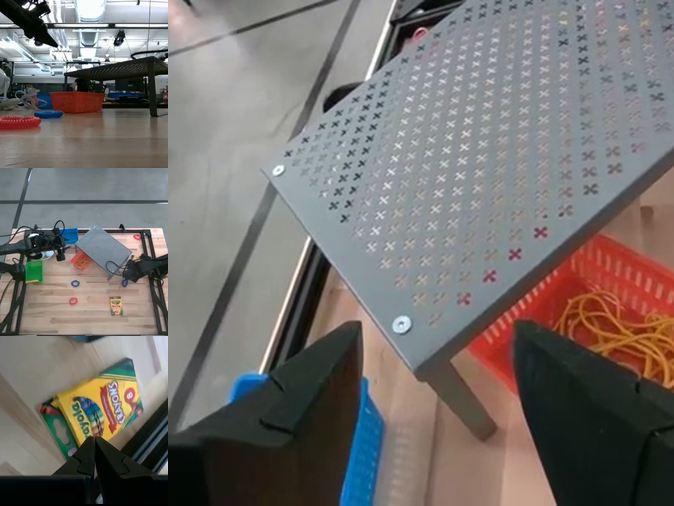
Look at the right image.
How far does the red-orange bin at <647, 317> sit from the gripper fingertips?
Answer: 23.1 centimetres
